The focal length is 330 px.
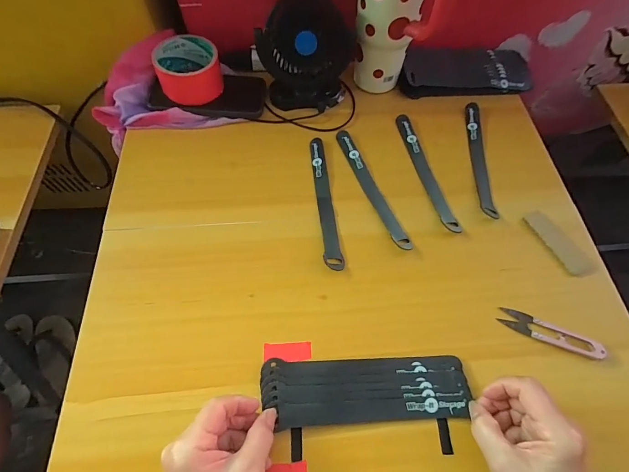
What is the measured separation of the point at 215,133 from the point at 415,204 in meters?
0.295

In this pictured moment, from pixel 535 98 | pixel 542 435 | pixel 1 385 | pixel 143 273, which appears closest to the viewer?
pixel 542 435

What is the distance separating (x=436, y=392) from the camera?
32.4 cm

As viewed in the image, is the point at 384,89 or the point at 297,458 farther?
the point at 384,89

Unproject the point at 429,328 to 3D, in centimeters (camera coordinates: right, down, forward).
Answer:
(12.4, 10.0, 35.9)

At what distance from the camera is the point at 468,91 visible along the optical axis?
19.93 inches

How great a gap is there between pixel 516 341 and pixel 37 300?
3.743ft

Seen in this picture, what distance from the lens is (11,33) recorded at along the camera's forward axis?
2.048 ft

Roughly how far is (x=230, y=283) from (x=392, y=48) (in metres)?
0.371

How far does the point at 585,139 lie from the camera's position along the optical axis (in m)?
0.900

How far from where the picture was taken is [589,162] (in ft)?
2.945

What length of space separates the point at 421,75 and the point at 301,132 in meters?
0.202

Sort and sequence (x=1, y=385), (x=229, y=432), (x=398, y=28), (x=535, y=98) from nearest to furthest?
1. (x=229, y=432)
2. (x=398, y=28)
3. (x=535, y=98)
4. (x=1, y=385)

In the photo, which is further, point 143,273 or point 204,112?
point 204,112

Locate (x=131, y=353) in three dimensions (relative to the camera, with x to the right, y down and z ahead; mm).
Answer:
(-188, 121, 342)

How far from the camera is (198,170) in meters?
0.443

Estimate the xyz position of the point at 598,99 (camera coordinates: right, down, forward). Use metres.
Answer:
(0.505, -0.243, 0.593)

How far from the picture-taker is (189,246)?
398 millimetres

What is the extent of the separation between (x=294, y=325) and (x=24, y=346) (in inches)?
37.06

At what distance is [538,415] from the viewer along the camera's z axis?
263 mm

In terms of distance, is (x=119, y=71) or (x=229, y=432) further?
(x=119, y=71)

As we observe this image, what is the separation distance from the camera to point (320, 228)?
0.405 metres

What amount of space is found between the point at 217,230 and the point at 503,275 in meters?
0.342
